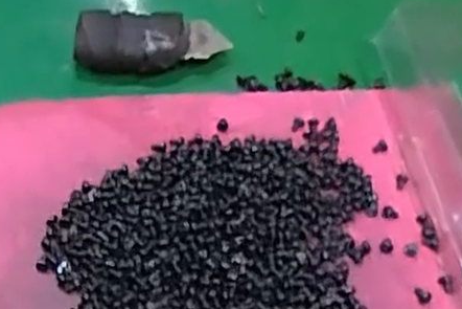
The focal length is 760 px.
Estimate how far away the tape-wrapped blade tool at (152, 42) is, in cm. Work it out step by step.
Edges: (73, 41), (232, 47)
Physical size across the view ~ 7.5 cm
Apparent size = sqrt((232 - 73)**2 + (47 - 41)**2) = 159 px
Depth = focal length * physical size / apparent size = 760 * 7.5 / 159 = 35.8 cm
